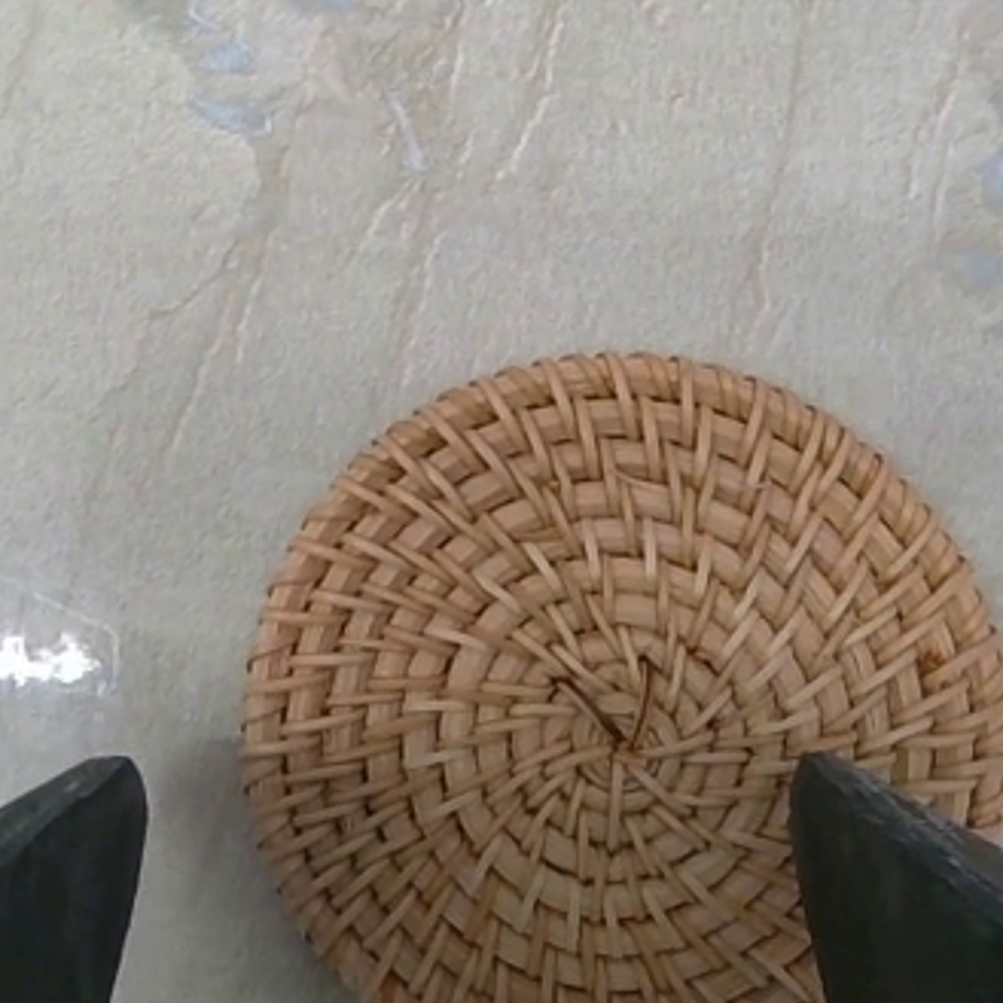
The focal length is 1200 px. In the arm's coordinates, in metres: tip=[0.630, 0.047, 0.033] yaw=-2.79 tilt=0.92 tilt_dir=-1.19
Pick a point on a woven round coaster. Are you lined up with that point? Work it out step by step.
Woven round coaster: pixel (568, 620)
Spot straight below the gripper: (466, 780)
Gap right in the image ≈ 0.014 m
Gap up in the image ≈ 0.020 m
Image right, in the arm's axes = (cos(yaw), sin(yaw)) = (cos(-2.79), sin(-2.79)) = (-0.939, -0.344)
Image up, in the arm's axes = (-sin(yaw), cos(yaw)) = (0.344, -0.939)
Move = gap right * image right + gap up * image up = 0.014 * (-0.939, -0.344) + 0.020 * (0.344, -0.939) = (-0.006, -0.024) m
Target = tip + move = (0.630, 0.047) + (-0.006, -0.024) = (0.624, 0.023) m
Length of the move = sqrt((-0.006)^2 + (-0.024)^2) = 0.025 m
Lined up (within 0.02 m)? 0.025 >= 0.02, so no
